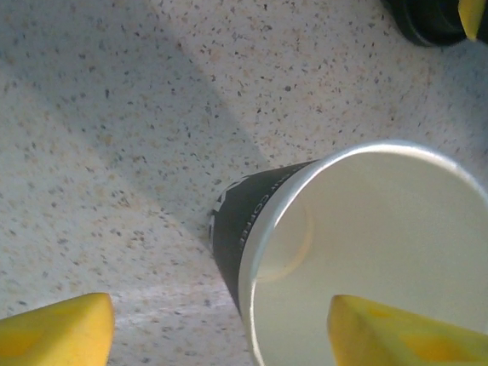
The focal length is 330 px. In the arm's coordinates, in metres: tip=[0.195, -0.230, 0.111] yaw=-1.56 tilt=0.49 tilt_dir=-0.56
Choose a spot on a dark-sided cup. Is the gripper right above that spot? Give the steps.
Dark-sided cup: pixel (237, 230)
Where the gripper would land: (173, 240)
Error right in the picture ≈ 0.011 m
Error up in the picture ≈ 0.019 m
Picture right, in the arm's axes = (cos(yaw), sin(yaw)) = (cos(-1.56), sin(-1.56)) = (0.011, -1.000)
Picture up, in the arm's axes = (-sin(yaw), cos(yaw)) = (1.000, 0.011)
Move = error right × picture right + error up × picture up = 0.011 × (0.011, -1.000) + 0.019 × (1.000, 0.011) = (0.019, -0.011) m
New position = tip + move = (0.195, -0.230) + (0.019, -0.011) = (0.214, -0.241) m
Distance to move = √(0.019² + (-0.011)²) = 0.022 m
Lined up (within 0.02 m)? 0.022 ≥ 0.02, so no
